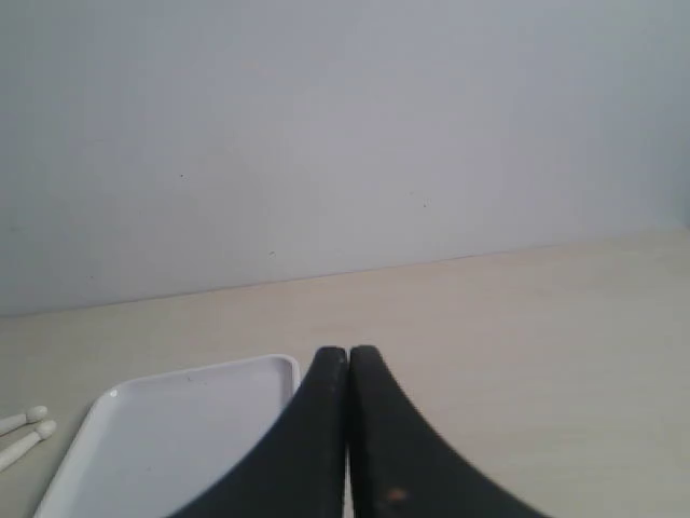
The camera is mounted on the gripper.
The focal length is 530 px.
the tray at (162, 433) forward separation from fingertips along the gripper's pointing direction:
26.8cm
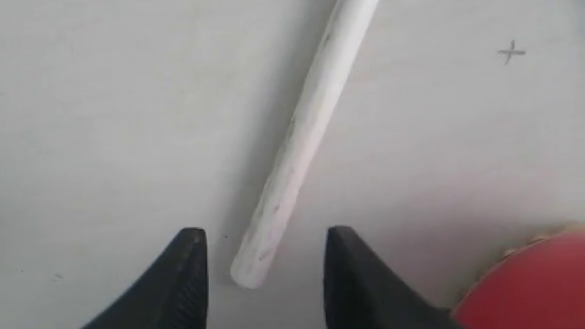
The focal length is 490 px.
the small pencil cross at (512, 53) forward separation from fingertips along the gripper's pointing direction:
8.3cm
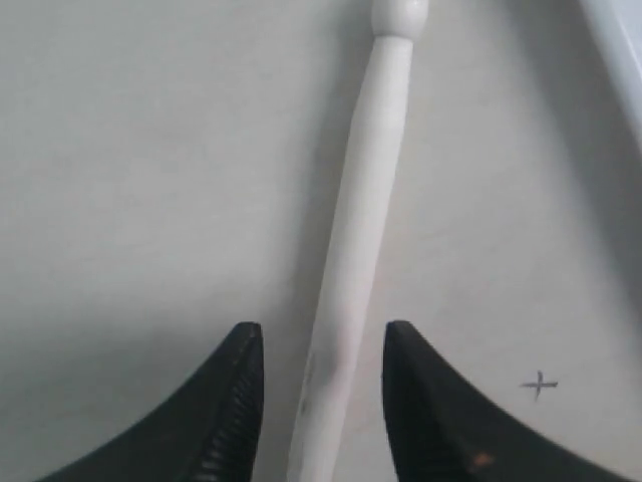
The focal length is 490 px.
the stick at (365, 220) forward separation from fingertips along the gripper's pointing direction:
2.9cm
